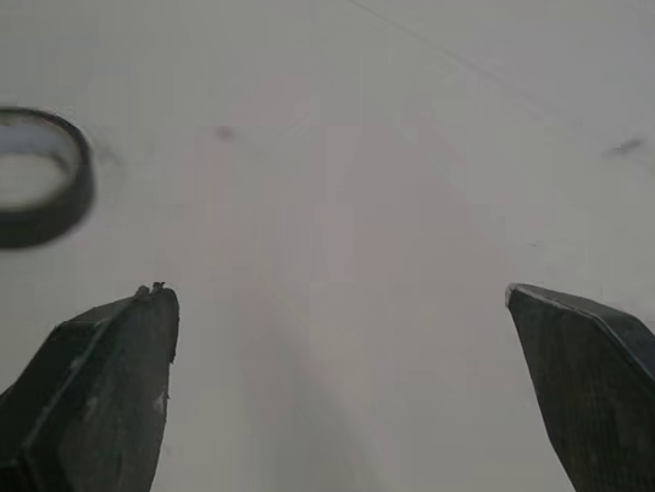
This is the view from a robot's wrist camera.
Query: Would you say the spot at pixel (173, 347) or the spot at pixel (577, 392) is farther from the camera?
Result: The spot at pixel (173, 347) is deeper.
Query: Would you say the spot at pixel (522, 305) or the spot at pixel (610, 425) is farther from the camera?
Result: The spot at pixel (522, 305) is deeper.
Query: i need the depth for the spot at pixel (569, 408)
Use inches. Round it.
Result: Roughly 3 inches from the viewpoint.
